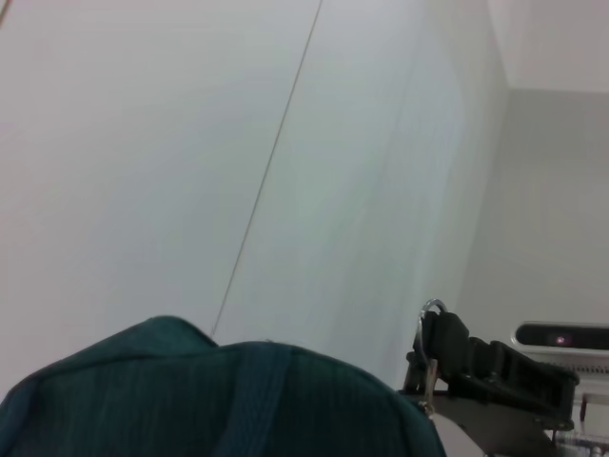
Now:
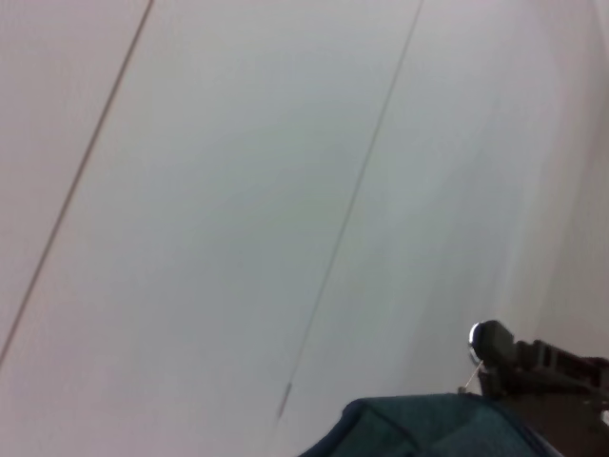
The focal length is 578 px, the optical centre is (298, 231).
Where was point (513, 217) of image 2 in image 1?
[418, 224]
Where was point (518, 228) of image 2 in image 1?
[423, 234]
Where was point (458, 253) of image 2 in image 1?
[364, 259]
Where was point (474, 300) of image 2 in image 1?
[382, 306]
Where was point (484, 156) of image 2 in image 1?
[387, 163]
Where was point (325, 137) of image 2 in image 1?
[220, 138]
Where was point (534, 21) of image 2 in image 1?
[431, 33]
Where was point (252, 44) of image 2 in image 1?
[134, 36]
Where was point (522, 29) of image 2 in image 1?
[420, 40]
